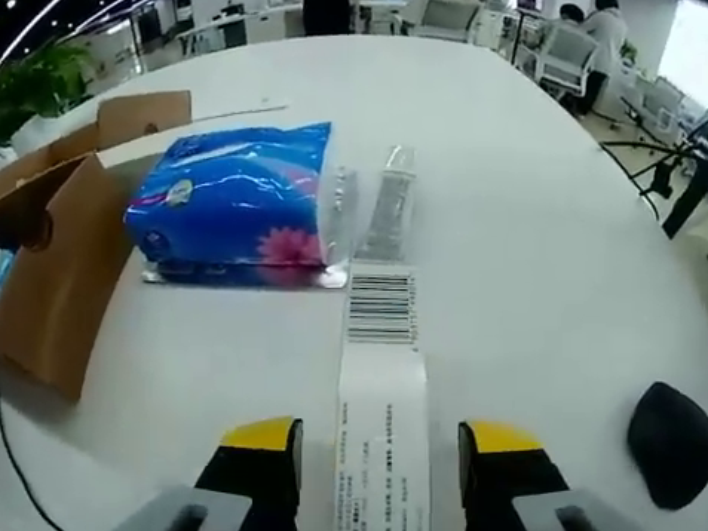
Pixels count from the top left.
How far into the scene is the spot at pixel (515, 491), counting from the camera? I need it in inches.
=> 2.2
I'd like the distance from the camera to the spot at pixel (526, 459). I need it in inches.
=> 2.7
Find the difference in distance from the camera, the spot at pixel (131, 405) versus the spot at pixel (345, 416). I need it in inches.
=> 2.4
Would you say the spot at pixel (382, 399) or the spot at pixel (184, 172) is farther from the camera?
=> spot at pixel (184, 172)
